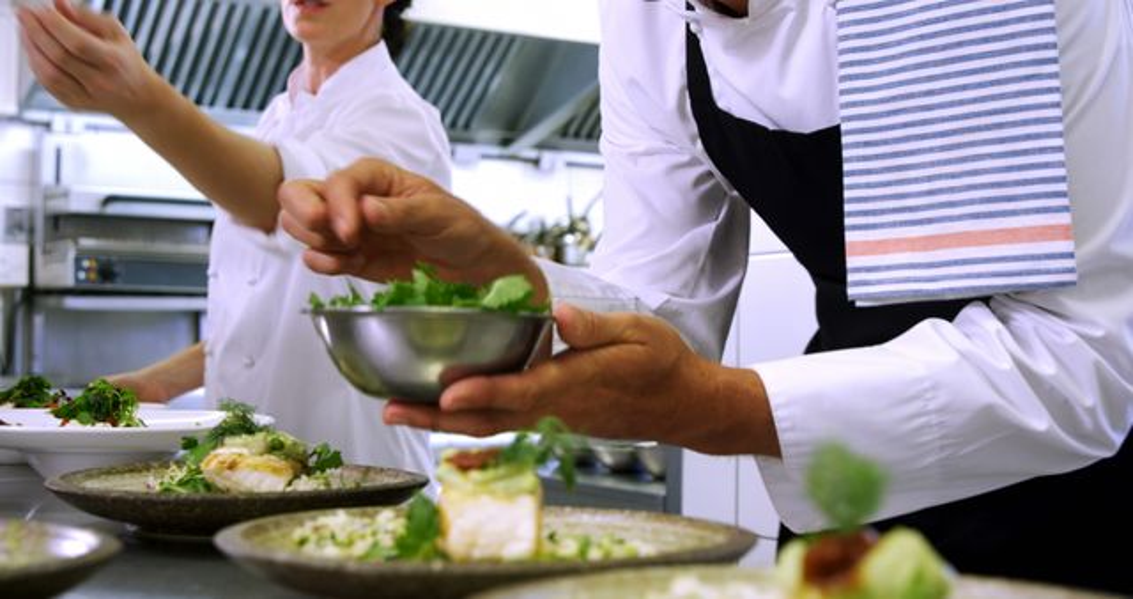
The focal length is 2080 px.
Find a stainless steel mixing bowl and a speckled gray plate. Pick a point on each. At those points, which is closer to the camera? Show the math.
Stainless steel mixing bowl: at (425, 346), depth ~ 138.3 cm
Speckled gray plate: at (215, 505), depth ~ 157.2 cm
Comparison: 138.3 < 157.2
Closer to the camera: stainless steel mixing bowl
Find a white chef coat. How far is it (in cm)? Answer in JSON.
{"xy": [284, 284], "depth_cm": 273.7}
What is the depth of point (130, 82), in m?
2.253
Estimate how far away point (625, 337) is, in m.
1.591
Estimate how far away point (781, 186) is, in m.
2.003
